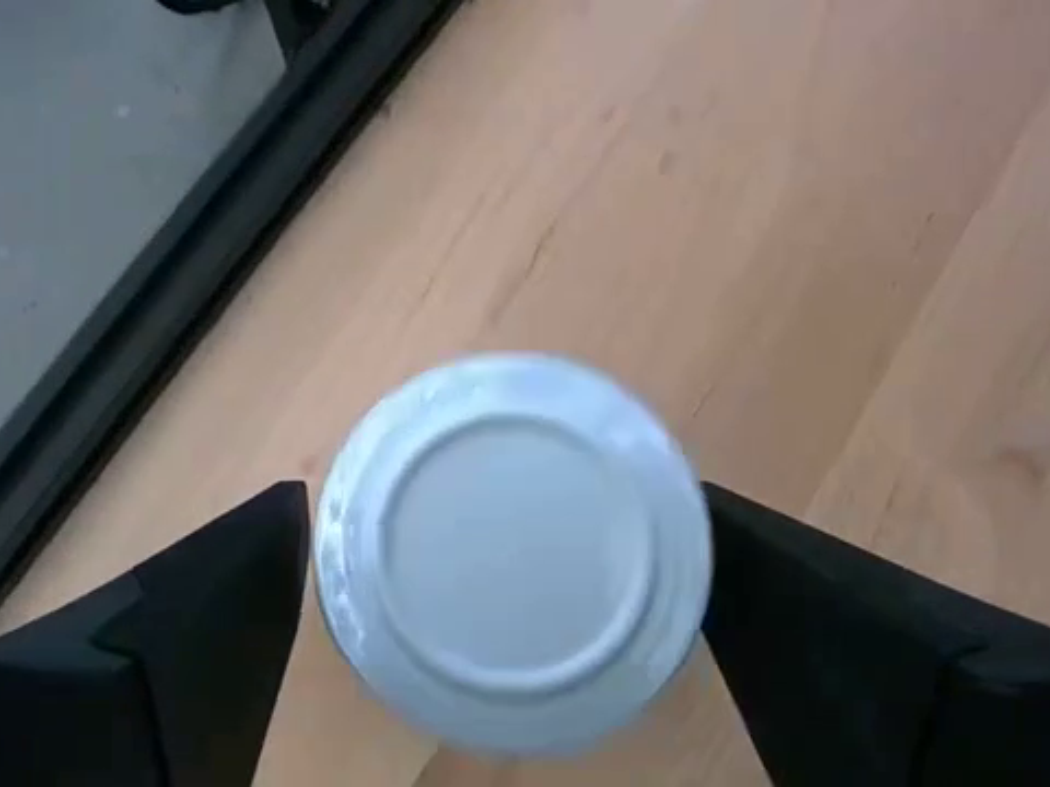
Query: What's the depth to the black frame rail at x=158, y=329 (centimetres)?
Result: 17.6 centimetres.
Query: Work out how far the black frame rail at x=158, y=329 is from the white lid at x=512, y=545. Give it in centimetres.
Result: 13.0 centimetres.
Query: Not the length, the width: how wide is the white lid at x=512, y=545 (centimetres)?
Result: 4.3 centimetres.
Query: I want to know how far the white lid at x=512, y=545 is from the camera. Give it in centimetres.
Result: 7.6 centimetres.
